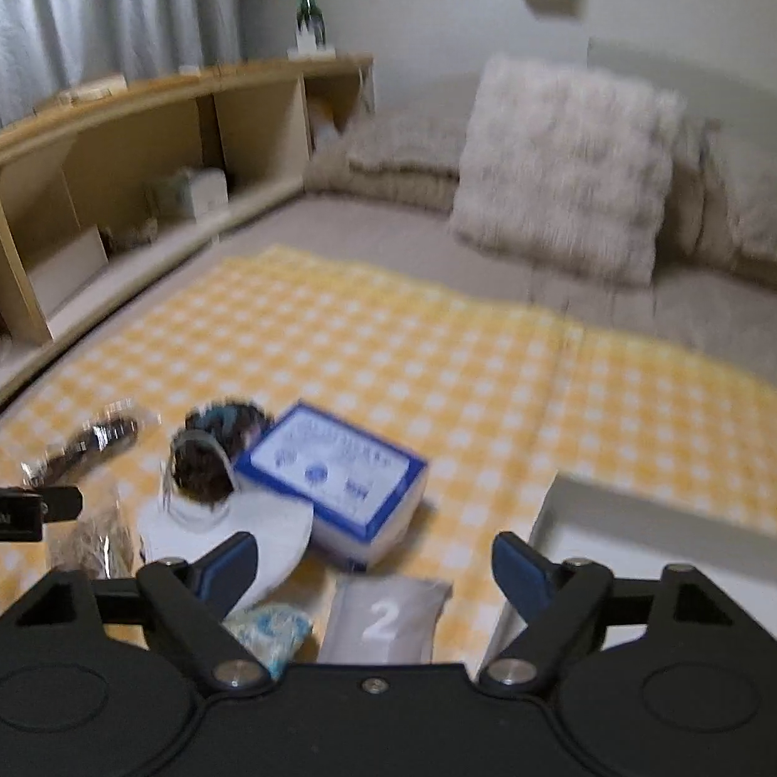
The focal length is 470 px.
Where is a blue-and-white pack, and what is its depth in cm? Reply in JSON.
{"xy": [335, 480], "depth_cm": 31.3}
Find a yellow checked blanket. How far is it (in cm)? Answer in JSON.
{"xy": [495, 389], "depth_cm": 46.2}
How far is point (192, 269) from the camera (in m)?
0.661
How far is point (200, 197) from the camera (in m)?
0.751
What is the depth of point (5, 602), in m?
0.260
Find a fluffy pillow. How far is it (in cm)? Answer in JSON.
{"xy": [564, 170], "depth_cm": 58.8}
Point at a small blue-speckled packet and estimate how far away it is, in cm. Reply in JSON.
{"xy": [269, 628], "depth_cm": 24.5}
